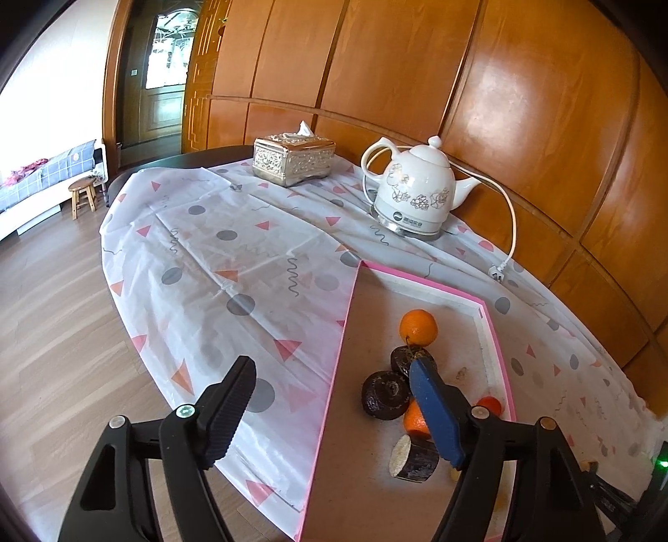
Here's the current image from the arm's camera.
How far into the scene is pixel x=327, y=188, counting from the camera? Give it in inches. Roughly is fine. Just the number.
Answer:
22
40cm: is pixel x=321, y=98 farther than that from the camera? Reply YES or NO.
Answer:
YES
